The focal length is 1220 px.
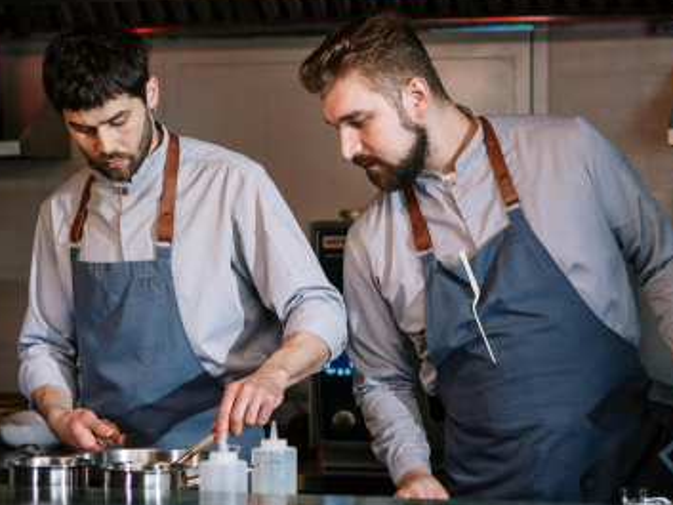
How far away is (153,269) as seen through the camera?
2.55 m

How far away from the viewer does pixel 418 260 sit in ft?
8.21

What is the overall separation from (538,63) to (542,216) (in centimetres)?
171

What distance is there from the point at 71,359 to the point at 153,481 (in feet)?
2.95

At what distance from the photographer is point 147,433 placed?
253 centimetres

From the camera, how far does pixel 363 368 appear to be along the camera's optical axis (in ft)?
8.33

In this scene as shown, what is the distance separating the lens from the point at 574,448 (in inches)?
93.8

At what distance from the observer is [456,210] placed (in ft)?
8.24

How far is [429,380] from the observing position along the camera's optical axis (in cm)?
258

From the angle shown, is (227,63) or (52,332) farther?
(227,63)

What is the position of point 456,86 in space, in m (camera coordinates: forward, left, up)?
(4.13, -0.41, 0.56)

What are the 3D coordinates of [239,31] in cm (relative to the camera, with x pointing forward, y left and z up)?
(430, 34, 78)

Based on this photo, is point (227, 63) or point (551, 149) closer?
point (551, 149)

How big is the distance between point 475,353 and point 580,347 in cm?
21

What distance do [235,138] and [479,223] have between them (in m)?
1.99

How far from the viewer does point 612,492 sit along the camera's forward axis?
239cm

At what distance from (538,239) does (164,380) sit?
812 mm

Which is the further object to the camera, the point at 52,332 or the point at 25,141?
the point at 25,141

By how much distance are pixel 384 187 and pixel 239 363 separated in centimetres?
47

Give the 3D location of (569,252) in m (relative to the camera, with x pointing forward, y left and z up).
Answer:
(2.45, -0.47, 0.00)

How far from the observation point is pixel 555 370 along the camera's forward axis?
94.7 inches
